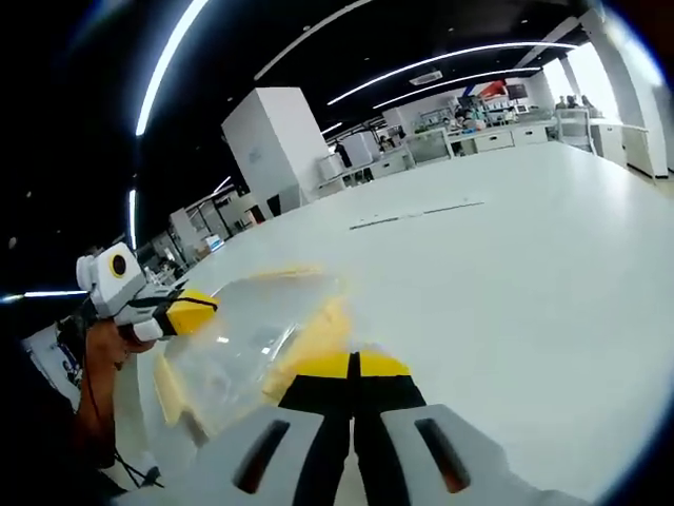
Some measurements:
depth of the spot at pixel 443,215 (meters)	0.37
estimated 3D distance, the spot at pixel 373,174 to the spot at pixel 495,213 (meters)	2.28
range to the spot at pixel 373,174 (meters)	2.40
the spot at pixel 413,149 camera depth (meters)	2.02
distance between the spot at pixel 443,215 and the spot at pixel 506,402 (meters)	0.33
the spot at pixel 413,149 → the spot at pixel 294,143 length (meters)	1.77
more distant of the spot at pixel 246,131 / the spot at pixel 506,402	spot at pixel 246,131
